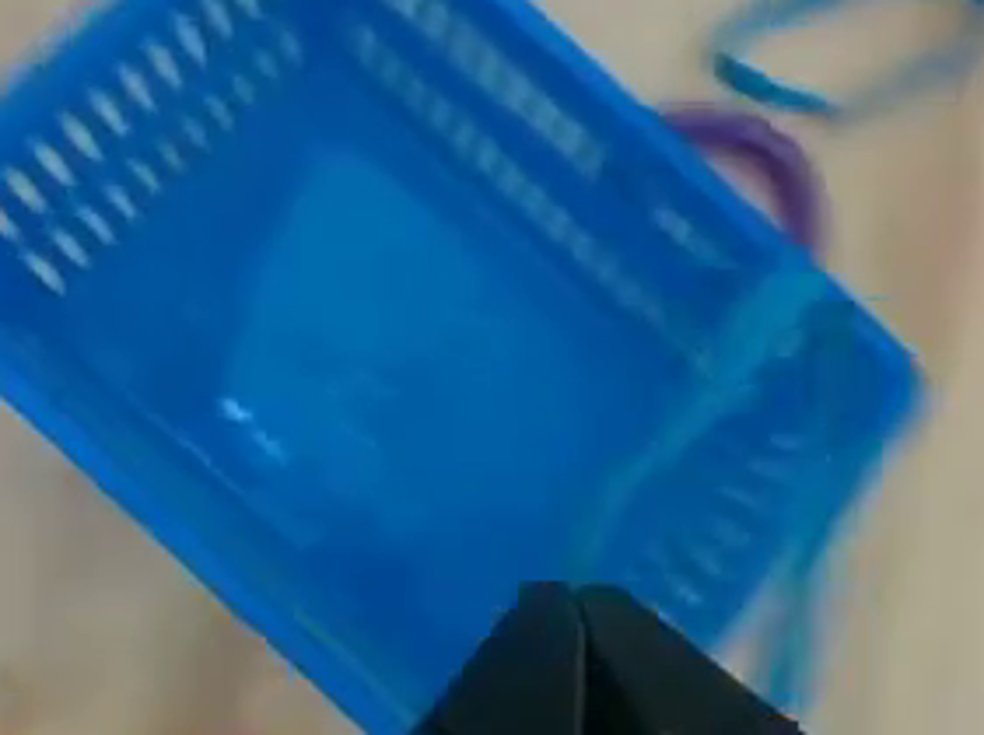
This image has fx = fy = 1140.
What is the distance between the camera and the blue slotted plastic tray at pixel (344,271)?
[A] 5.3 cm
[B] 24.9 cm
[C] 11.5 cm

B

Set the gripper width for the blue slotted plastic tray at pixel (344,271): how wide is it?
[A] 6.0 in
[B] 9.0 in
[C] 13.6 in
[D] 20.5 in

A

